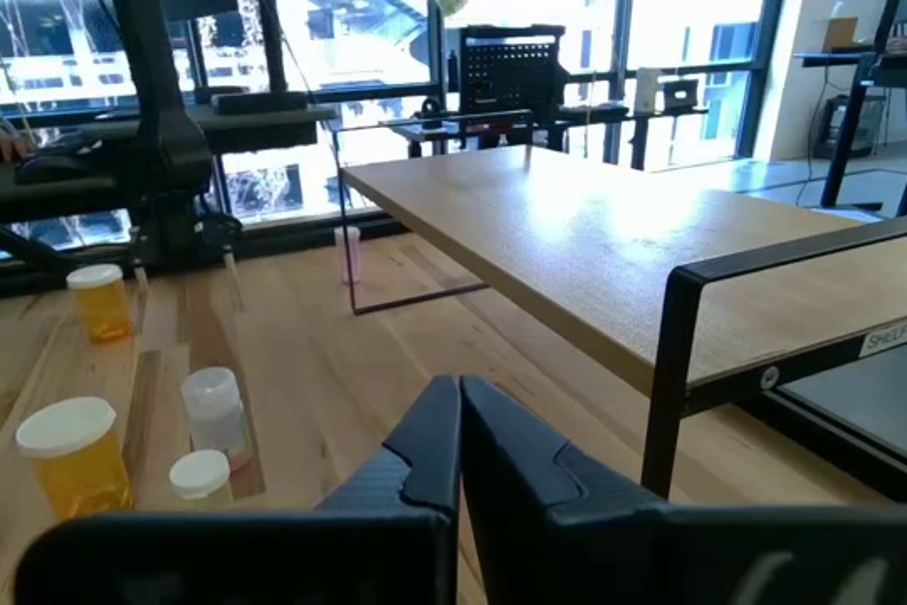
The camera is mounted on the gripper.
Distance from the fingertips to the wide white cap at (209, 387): 25.5 cm.
